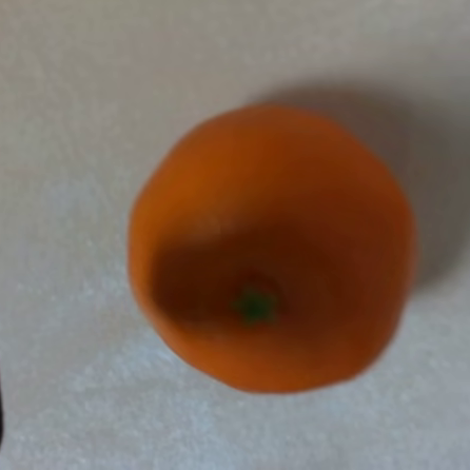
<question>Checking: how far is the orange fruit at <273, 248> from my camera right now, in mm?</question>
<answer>138 millimetres</answer>
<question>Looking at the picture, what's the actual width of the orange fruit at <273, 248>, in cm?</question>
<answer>6.8 centimetres</answer>
